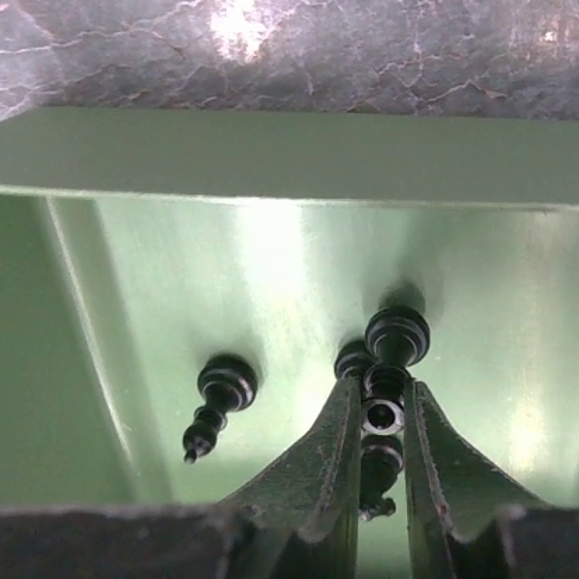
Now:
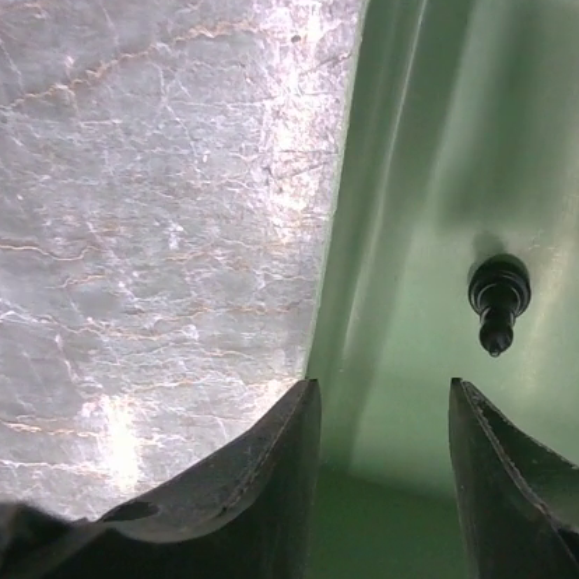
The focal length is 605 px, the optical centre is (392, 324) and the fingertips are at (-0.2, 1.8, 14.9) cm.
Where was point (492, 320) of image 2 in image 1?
[200, 422]
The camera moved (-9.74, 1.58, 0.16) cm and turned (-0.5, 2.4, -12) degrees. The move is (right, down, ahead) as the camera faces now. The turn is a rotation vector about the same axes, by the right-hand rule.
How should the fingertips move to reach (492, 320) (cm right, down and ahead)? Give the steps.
In image 1: (200, 422)
Lens distortion: small
Corrected for the turn = (200, 422) rotated by (0.5, -2.4, 12) degrees = (156, 373)
Parallax in x = 156 - 492 = -336 px
Pixels from centre = 156 - 392 = -236 px
Depth = (focal length * move right - pixels from centre * move ahead) / parallax = (605 * (-9.74) - (-236) * 0.16) / (-336) = (-5892.7 - (-37.76)) / (-336) = -5854.94 / (-336) = 17.4 cm
Right of the camera = (x - centre x) * depth / focal length = (492 - 392) * 17.4 / 605 = 2.9 cm
Down from the camera = (y - centre y) * depth / focal length = (320 - 324) * 17.4 / 605 = -0.1 cm
Offset = (right, down, depth) - fingertips = (2.9, -0.1, 17.4) - (-0.2, 1.8, 14.9) = (3.1, -1.9, 2.5) cm
Between the fingers? no
